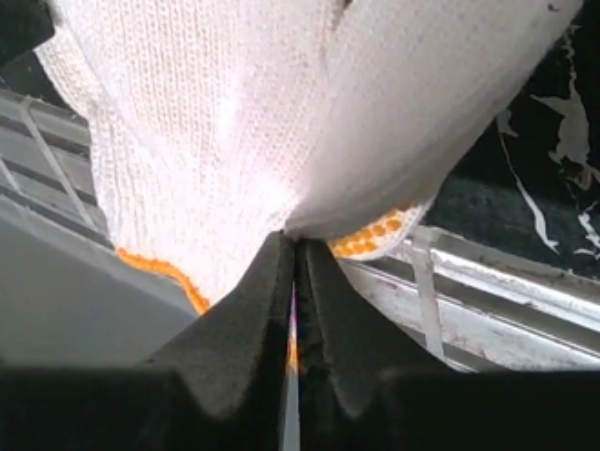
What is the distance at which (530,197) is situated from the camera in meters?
0.141

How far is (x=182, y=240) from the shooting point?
0.617 feet

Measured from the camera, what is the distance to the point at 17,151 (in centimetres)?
29.4

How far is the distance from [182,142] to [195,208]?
19 mm

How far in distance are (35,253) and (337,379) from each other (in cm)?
32.7

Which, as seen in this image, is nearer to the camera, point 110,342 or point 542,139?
point 542,139

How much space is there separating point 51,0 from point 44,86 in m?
0.077

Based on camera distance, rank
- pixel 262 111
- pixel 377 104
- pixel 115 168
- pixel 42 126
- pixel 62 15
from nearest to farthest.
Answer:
pixel 377 104, pixel 262 111, pixel 62 15, pixel 115 168, pixel 42 126

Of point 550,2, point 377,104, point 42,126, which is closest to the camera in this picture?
point 550,2

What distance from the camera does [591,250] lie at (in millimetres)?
142

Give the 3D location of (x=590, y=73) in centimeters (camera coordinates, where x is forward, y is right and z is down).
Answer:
(11.3, 4.7, -2.5)

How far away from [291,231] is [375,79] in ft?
0.132

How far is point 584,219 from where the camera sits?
0.451ft

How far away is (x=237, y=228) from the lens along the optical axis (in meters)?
0.167

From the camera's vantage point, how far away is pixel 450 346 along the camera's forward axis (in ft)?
0.658

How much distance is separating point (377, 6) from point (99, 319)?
31.6 cm

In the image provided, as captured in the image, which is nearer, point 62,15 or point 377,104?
point 377,104

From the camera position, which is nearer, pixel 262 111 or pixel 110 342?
pixel 262 111

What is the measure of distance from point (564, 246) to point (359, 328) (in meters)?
0.071

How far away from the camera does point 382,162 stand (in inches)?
4.67

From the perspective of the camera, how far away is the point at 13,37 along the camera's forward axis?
171mm

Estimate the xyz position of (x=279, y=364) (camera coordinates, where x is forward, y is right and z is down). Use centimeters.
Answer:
(8.2, -0.2, 1.5)

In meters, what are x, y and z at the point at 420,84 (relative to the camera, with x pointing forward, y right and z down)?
(0.106, 0.018, -0.021)
